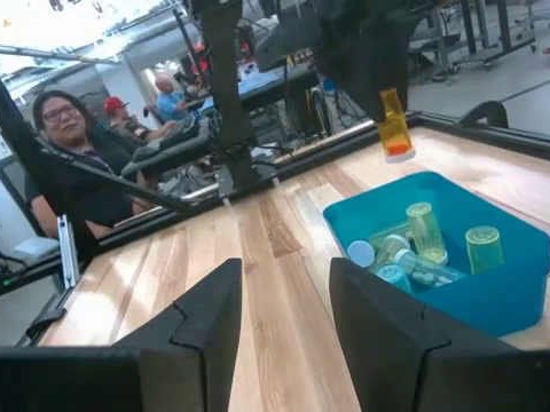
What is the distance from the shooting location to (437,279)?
337 mm

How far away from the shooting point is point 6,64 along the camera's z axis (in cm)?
339.7

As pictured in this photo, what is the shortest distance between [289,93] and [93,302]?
3.155ft

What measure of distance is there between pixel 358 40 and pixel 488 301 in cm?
21.1

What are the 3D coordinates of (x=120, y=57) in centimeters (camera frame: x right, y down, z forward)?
(-157.0, -151.0, 369.1)

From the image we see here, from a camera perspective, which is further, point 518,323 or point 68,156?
point 68,156

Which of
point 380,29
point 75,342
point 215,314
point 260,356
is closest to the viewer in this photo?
point 215,314

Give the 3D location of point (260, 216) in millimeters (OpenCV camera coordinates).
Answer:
(-25, 18, 634)

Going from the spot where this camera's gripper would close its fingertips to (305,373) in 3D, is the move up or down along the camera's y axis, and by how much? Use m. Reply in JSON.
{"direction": "down", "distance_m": 0.120}

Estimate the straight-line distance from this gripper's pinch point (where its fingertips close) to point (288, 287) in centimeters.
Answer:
32.5

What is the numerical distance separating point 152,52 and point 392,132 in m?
4.007

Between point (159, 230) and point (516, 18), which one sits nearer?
point (159, 230)

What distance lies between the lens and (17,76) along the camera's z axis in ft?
11.336

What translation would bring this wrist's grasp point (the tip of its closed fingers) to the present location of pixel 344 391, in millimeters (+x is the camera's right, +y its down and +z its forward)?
(48, 121, 172)

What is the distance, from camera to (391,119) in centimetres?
32.2

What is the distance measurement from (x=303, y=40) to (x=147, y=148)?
4.030ft

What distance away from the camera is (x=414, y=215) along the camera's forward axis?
35.1 cm

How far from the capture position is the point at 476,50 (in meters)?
4.043

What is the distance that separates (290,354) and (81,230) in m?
0.592

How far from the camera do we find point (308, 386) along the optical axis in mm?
297

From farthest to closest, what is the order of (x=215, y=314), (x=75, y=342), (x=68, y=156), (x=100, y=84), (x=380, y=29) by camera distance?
(x=100, y=84), (x=68, y=156), (x=75, y=342), (x=380, y=29), (x=215, y=314)

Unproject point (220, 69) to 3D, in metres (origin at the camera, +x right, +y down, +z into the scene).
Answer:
(-0.088, -0.218, 0.591)

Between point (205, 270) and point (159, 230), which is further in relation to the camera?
point (159, 230)

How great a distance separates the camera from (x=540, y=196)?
416 mm

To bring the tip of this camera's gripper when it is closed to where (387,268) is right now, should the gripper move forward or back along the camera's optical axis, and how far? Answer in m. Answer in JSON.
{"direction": "forward", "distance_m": 0.183}

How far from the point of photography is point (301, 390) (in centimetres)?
29.5

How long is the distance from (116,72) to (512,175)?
156.83 inches
